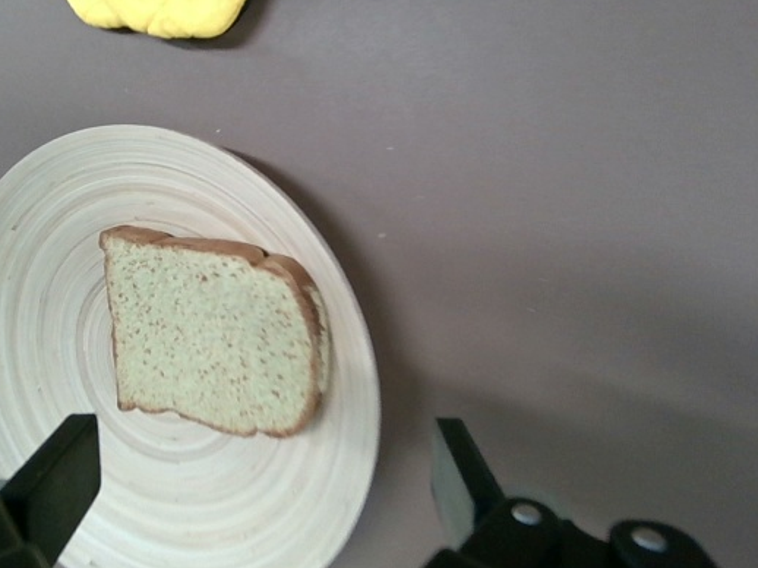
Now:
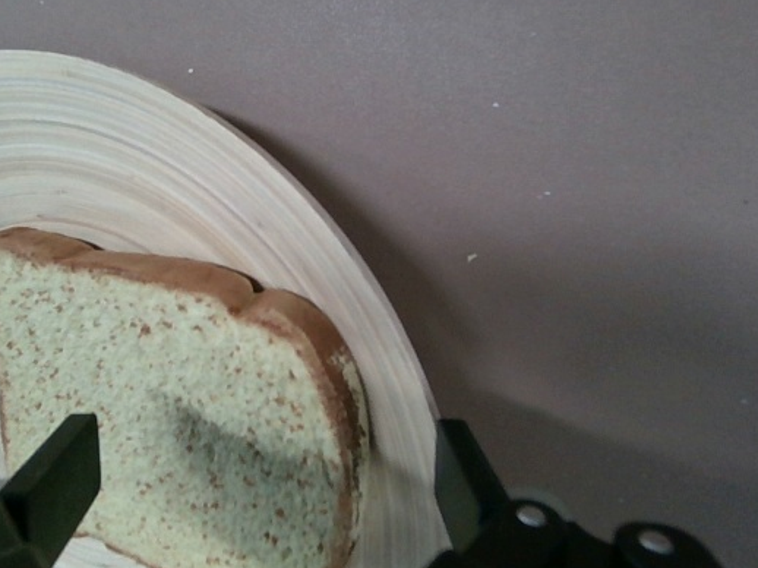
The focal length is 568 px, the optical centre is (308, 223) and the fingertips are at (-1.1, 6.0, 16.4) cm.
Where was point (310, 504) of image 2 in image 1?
[296, 368]
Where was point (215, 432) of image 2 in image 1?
[244, 334]
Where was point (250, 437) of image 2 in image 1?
[263, 334]
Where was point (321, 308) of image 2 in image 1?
[301, 264]
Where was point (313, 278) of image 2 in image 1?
[297, 249]
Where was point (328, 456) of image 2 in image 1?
[304, 339]
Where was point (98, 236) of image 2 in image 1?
[172, 229]
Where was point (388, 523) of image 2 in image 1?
[342, 393]
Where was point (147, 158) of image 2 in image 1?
[202, 183]
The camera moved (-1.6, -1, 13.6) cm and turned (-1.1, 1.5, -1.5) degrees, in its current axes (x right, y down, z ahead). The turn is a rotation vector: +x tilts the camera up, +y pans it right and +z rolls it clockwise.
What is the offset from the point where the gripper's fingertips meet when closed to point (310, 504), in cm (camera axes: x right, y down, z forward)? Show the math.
In image 1: (296, 368)
Lens distortion: small
Without the rotation = (296, 368) rotated by (1.1, -1.5, 1.5) degrees = (278, 356)
Shift in y = 356 − 504 = -148 px
Pixels from centre = 356 − 223 = 133 px
Depth = (focal length × move down − pixels from centre × move ahead) ÷ shift = (568 × (-1) − 133 × 13.6) ÷ (-148) = (-568 − 1808.8) ÷ (-148) = -2376.8 ÷ (-148) = 16.1 cm
Right of the camera = (x − centre x) × depth ÷ focal length = (310 − 308) × 16.1 ÷ 568 = 0.1 cm
Down from the camera = (y − centre y) × depth ÷ focal length = (504 − 223) × 16.1 ÷ 568 = 8.0 cm
Offset = (right, down, depth) − fingertips = (0.1, 8.0, 16.1) − (-1.1, 6.0, 16.4) = (1.2, 2.0, -0.3) cm
Between the fingers? no
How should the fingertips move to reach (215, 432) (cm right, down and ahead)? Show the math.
In image 1: (244, 334)
Lens distortion: small
Without the rotation = (244, 334) rotated by (1.1, -1.5, 1.5) degrees = (226, 321)
Shift in y = 321 − 432 = -111 px
Pixels from centre = 321 − 223 = 98 px
Depth = (focal length × move down − pixels from centre × move ahead) ÷ shift = (568 × (-1) − 98 × 13.6) ÷ (-111) = (-568 − 1332.8) ÷ (-111) = -1900.8 ÷ (-111) = 17.1 cm
Right of the camera = (x − centre x) × depth ÷ focal length = (215 − 308) × 17.1 ÷ 568 = -2.8 cm
Down from the camera = (y − centre y) × depth ÷ focal length = (432 − 223) × 17.1 ÷ 568 = 6.3 cm
Offset = (right, down, depth) − fingertips = (-2.8, 6.3, 17.1) − (-1.1, 6.0, 16.4) = (-1.7, 0.3, 0.7) cm
Between the fingers? maybe
